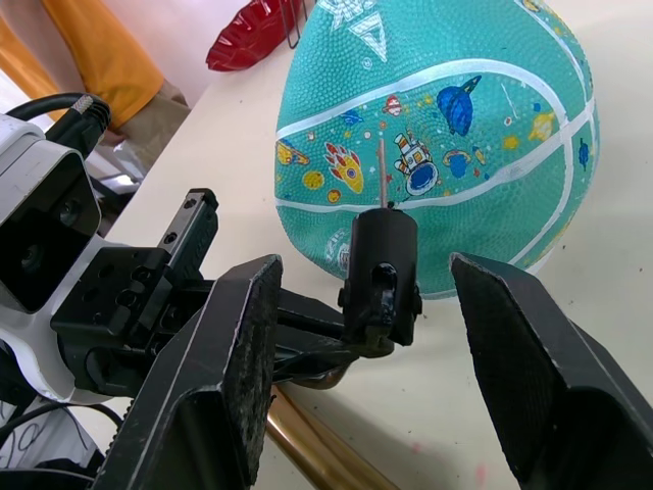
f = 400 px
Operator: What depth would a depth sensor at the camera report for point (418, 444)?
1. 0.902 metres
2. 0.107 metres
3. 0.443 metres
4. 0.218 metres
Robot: 4.
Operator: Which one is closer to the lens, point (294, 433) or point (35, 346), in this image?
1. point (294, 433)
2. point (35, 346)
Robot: 2.
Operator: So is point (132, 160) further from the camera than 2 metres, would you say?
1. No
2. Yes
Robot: 1.
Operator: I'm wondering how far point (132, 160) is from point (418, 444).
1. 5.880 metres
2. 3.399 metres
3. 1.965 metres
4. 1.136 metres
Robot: 4.
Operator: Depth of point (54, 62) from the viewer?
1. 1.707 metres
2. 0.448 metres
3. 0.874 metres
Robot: 3.
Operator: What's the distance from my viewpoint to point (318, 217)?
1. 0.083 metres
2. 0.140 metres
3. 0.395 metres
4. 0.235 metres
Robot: 4.
